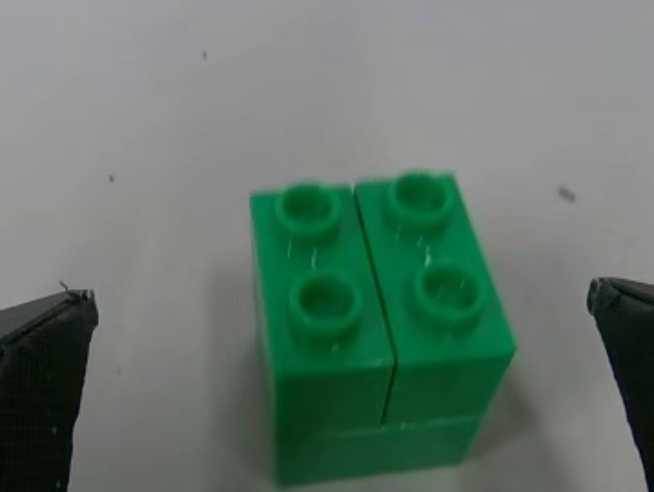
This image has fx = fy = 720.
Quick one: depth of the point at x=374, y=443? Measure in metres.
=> 0.120
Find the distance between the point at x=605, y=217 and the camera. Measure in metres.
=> 0.179
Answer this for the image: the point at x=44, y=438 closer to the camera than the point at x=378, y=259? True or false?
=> True.
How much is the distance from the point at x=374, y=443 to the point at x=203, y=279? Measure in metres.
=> 0.058
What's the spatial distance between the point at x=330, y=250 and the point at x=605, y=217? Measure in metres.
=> 0.092
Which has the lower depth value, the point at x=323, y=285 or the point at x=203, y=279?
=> point at x=323, y=285
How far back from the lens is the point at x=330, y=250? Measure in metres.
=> 0.117
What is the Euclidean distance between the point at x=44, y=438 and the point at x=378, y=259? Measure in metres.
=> 0.058
